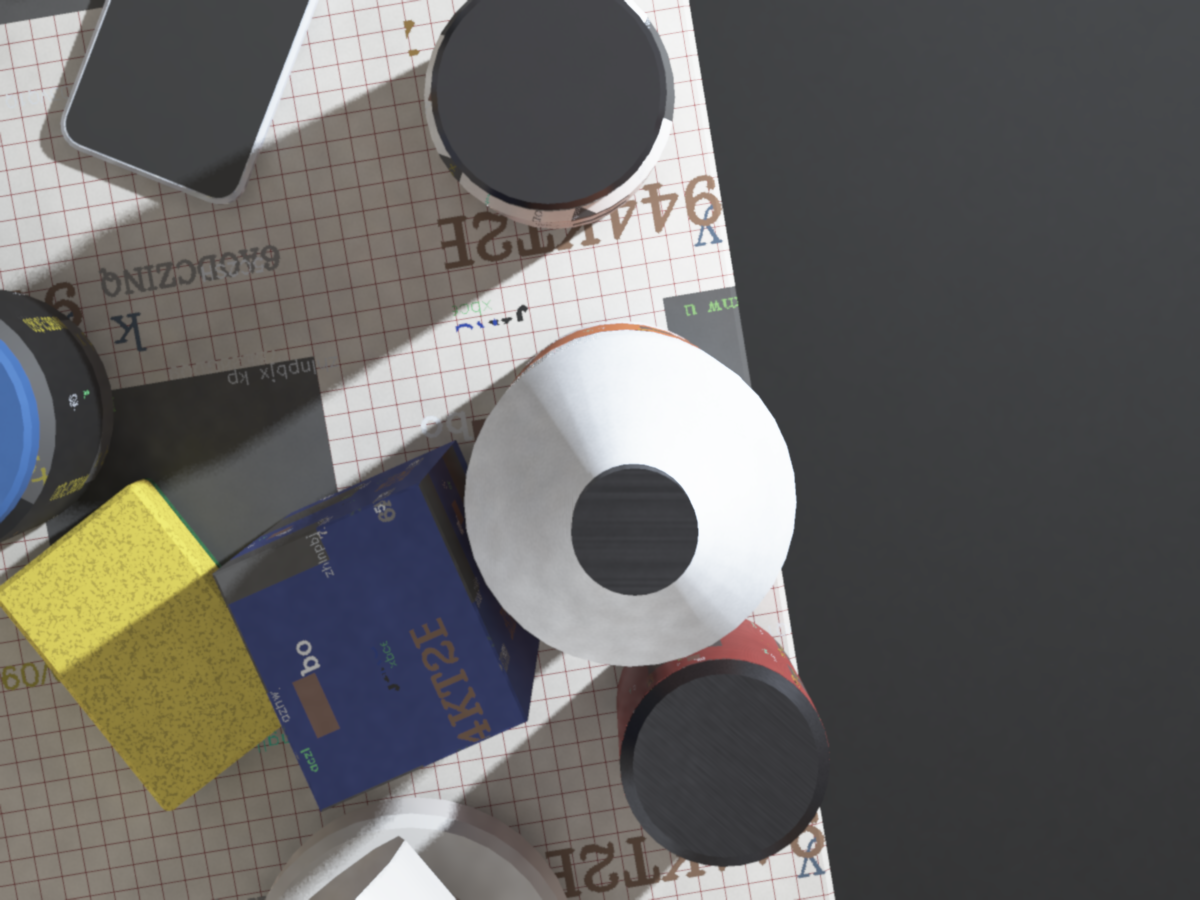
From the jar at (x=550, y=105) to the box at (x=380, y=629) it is 0.169 metres.
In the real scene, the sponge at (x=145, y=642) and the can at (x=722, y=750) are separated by 0.217 metres, point to point.
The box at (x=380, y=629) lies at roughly 0.709 metres from the camera.
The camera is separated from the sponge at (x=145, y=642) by 0.866 metres.
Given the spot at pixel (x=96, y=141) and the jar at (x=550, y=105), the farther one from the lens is the spot at pixel (x=96, y=141).
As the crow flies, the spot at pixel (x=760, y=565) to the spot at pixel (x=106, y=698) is 0.311 metres.
